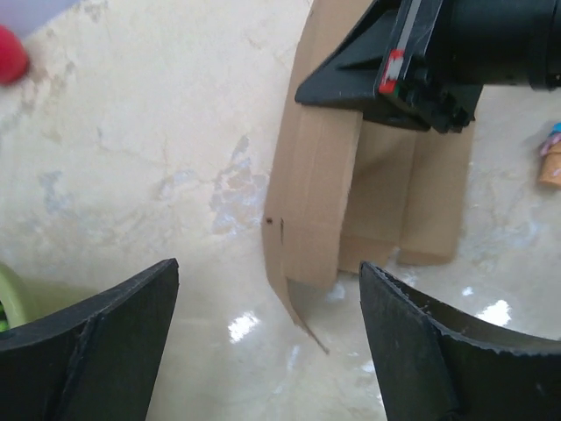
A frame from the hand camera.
Prompt: In terms of distance to the camera, which is greater: pixel column 170, row 401 or pixel column 395, row 309?
Response: Pixel column 170, row 401.

Prompt: Tell me if pixel column 233, row 225 is nearer to the camera than 20 cm. (yes/no)
Response: No.

Prompt: What depth does the camera see pixel column 356, row 393 at?
Response: 29.2 cm.

Prompt: Is pixel column 250, row 203 or pixel column 131, row 105 the nearer one?
Response: Pixel column 250, row 203.

Prompt: How far does pixel column 438, row 22 lie from the point of view of this shot?
Response: 14.2 cm.

Prompt: Report the point-to-point distance between pixel column 170, row 401 and pixel column 250, row 203.
Response: 20.3 cm.

